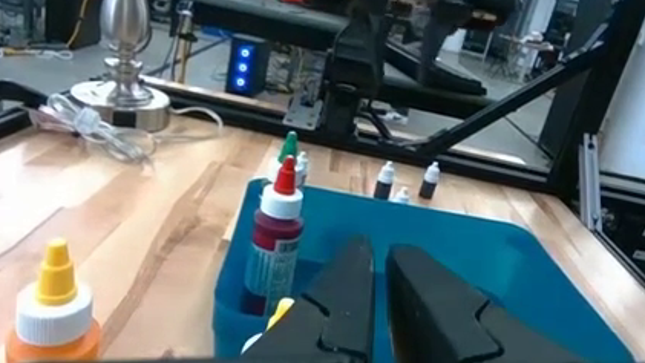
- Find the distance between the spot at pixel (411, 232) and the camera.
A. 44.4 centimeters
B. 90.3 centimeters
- A
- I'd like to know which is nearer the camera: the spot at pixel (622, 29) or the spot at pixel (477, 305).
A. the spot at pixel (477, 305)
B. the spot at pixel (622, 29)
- A
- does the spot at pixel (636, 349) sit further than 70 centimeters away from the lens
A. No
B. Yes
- A
